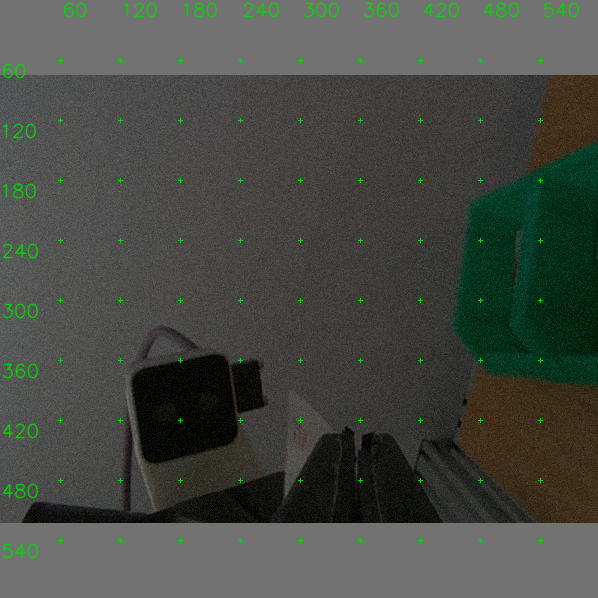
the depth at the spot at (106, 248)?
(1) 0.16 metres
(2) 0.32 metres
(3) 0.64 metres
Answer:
(3)
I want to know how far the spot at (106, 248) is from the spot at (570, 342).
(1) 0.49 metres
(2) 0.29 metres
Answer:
(1)
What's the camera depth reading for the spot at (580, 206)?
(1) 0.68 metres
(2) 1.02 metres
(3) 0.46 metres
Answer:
(3)
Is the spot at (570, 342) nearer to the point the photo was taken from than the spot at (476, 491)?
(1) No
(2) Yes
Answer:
(2)
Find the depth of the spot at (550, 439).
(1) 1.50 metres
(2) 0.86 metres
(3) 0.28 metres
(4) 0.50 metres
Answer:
(4)
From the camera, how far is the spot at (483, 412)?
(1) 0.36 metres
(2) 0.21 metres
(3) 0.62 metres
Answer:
(3)
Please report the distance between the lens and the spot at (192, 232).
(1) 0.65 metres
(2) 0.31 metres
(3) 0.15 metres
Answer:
(1)
